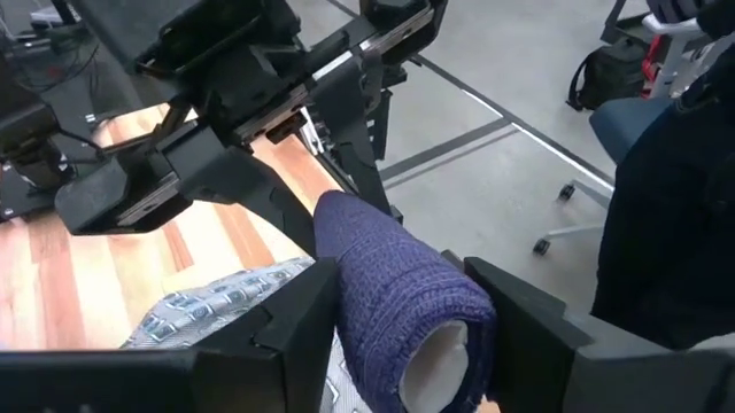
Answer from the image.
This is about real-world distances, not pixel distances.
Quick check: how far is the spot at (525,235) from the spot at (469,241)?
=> Close to 23.5 centimetres.
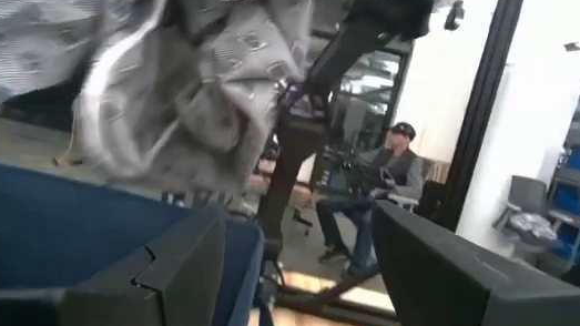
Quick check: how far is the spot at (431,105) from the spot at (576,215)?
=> Close to 188.8 centimetres.
